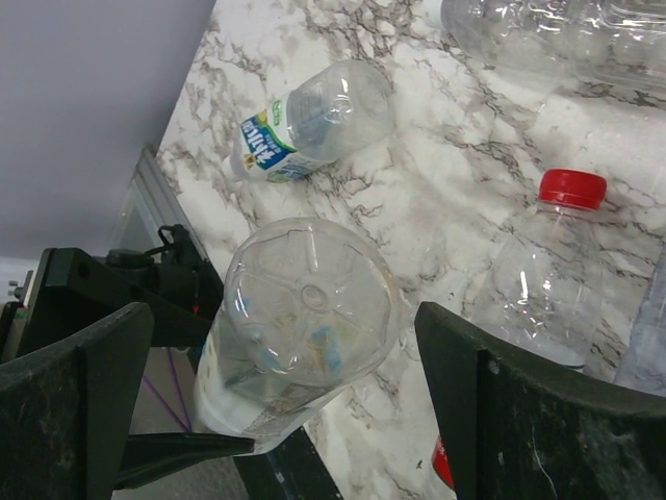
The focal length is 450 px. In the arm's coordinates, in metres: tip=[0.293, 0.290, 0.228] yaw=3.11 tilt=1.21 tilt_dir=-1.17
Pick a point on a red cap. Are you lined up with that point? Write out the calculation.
Red cap: at (572, 188)
Where the gripper would land if lowered vertically: (317, 308)
Gap right in the image ≈ 0.043 m
Gap up in the image ≈ 0.063 m
Image right, in the arm's axes = (cos(yaw), sin(yaw)) = (cos(3.11), sin(3.11)) = (-1.000, 0.032)
Image up, in the arm's axes = (-sin(yaw), cos(yaw)) = (-0.032, -1.000)
Move = gap right × image right + gap up × image up = 0.043 × (-1.000, 0.032) + 0.063 × (-0.032, -1.000) = (-0.045, -0.062) m
New position = tip + move = (0.293, 0.290) + (-0.045, -0.062) = (0.248, 0.228) m
Distance to move = √((-0.045)² + (-0.062)²) = 0.077 m
Lined up (within 0.02 m)? 0.077 ≥ 0.02, so no
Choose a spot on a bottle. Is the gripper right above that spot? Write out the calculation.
Bottle: at (330, 117)
Where the gripper would land if lowered vertically: (317, 308)
Gap right in the image ≈ -0.120 m, after correcting for the viewing angle (in raw pixels, the point is right of the landing spot)
Gap up in the image ≈ 0.154 m
Image right, in the arm's axes = (cos(yaw), sin(yaw)) = (cos(3.11), sin(3.11)) = (-1.000, 0.032)
Image up, in the arm's axes = (-sin(yaw), cos(yaw)) = (-0.032, -1.000)
Move = gap right × image right + gap up × image up = -0.120 × (-1.000, 0.032) + 0.154 × (-0.032, -1.000) = (0.115, -0.158) m
New position = tip + move = (0.293, 0.290) + (0.115, -0.158) = (0.408, 0.132) m
Distance to move = √(0.115² + (-0.158)²) = 0.195 m
Lined up (within 0.02 m)? 0.195 ≥ 0.02, so no
